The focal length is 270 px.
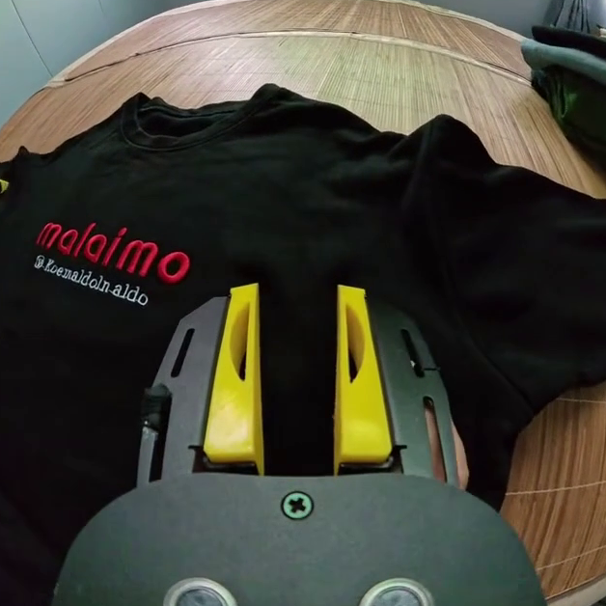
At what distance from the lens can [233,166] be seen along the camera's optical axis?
0.824 feet

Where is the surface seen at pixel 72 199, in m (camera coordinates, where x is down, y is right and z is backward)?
(-0.134, -0.296, -0.258)

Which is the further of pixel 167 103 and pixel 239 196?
pixel 167 103

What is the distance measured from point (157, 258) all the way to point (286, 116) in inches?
8.31

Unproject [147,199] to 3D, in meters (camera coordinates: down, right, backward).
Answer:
(-0.109, -0.164, -0.245)

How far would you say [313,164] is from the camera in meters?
0.244

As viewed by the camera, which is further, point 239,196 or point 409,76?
point 409,76

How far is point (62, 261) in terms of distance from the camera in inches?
8.87

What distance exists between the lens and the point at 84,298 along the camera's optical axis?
0.209m

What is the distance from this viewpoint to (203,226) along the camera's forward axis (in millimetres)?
228

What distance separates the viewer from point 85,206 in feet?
0.823

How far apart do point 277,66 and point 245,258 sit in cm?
38.6

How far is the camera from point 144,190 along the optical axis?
0.822 feet

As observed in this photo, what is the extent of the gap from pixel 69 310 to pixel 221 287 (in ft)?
0.539

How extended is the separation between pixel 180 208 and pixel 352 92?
11.24 inches

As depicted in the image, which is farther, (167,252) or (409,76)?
(409,76)

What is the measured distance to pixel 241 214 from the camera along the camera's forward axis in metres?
0.228

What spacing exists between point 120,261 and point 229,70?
38.9cm

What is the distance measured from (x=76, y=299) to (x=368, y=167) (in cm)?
30.9

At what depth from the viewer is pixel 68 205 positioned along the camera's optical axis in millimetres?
254

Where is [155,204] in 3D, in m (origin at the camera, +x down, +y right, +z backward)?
(-0.101, -0.150, -0.242)
